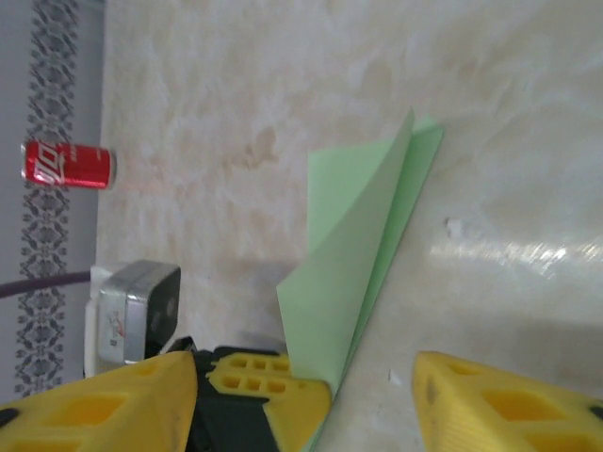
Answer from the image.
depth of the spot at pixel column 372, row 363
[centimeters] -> 18.8
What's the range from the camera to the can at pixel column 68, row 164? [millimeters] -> 533
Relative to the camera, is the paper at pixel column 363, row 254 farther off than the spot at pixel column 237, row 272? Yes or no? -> no
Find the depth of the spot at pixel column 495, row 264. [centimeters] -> 14.5
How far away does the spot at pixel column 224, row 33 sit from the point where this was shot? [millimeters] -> 322
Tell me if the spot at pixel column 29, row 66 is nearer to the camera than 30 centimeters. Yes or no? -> no
